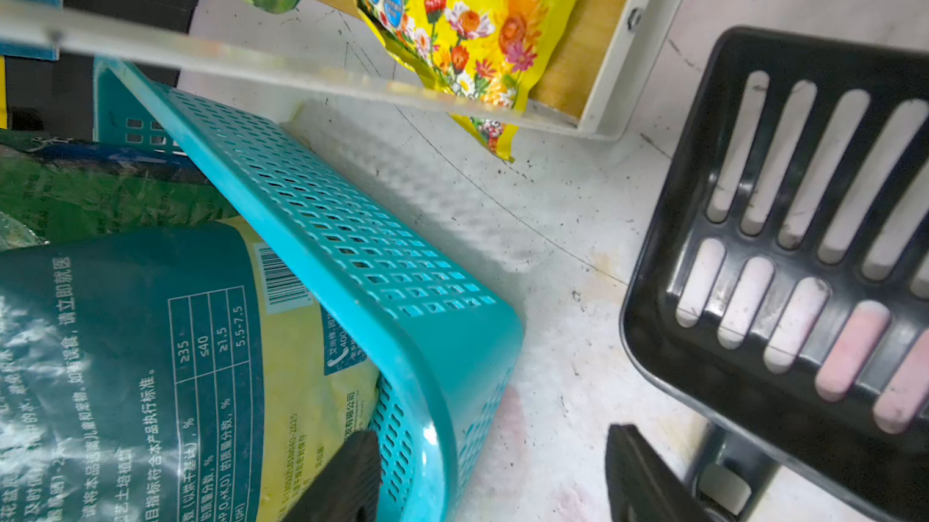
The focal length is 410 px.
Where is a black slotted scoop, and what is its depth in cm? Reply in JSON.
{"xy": [854, 291], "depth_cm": 13.1}
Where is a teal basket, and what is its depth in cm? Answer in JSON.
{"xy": [439, 332], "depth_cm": 15.0}
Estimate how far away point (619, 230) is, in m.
0.179
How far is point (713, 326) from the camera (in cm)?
15.9
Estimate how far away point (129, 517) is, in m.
0.180
